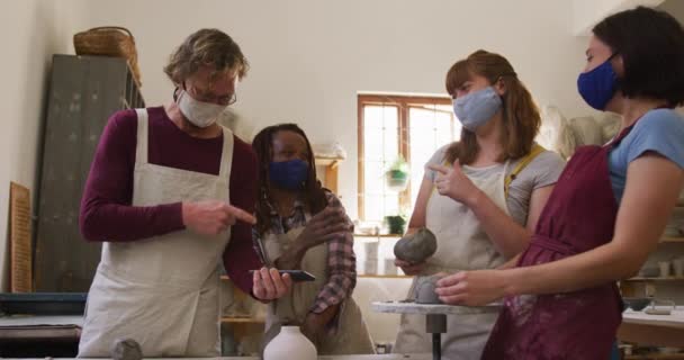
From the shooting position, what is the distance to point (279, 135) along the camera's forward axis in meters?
2.35

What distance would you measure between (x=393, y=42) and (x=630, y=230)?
4623mm

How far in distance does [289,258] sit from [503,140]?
0.80 m

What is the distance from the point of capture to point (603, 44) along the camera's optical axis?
55.2 inches

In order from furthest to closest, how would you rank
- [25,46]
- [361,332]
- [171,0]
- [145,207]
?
[171,0]
[25,46]
[361,332]
[145,207]

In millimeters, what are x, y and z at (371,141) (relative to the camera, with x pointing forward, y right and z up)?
(5633, 257, 334)

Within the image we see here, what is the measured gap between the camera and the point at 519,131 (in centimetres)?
185

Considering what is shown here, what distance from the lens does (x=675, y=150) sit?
1.21m

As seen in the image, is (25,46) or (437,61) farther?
(437,61)

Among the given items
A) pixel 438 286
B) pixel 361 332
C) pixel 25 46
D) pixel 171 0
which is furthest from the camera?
pixel 171 0

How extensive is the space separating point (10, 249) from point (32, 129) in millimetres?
687

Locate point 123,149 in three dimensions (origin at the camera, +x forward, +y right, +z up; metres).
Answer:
(1.74, -0.58, 0.08)

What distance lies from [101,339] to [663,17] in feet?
4.99

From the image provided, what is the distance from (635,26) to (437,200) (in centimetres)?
75

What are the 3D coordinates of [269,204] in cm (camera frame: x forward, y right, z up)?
(232, -26, -9)

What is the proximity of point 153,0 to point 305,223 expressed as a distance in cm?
373

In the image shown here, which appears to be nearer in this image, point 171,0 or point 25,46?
point 25,46

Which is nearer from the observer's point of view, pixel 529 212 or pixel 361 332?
pixel 529 212

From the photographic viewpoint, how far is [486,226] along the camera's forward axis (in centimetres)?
170

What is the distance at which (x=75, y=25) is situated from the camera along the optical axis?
4637mm

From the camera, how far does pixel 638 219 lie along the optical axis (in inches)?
47.1

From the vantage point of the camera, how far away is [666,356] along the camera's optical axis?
510 cm

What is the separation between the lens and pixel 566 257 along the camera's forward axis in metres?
1.32
